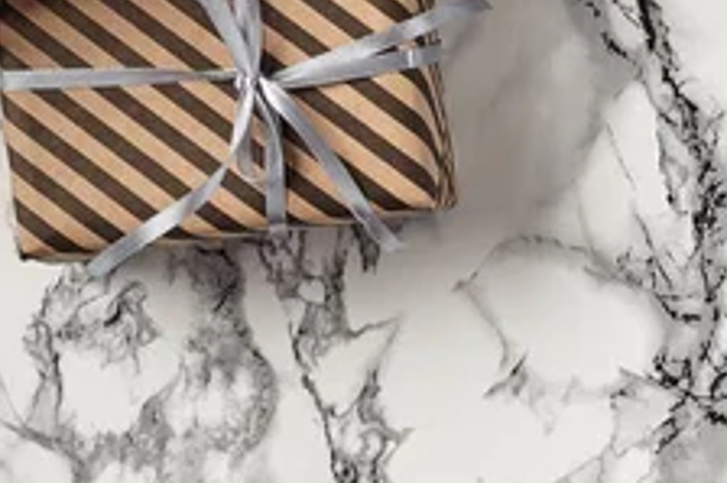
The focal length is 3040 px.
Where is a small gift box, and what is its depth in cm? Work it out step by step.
Position in the image: (232, 89)
Edge pixels: (11, 141), (478, 4)
Size in pixels = sqrt((478 - 11)**2 + (141 - 4)**2) = 487 px
Real size ~ 14.0 cm
Distance from the camera = focal length * real size / size in pixels = 3040 * 14.0 / 487 = 87.4 cm
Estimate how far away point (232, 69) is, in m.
0.874
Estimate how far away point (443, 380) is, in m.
0.936
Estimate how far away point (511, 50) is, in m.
0.933
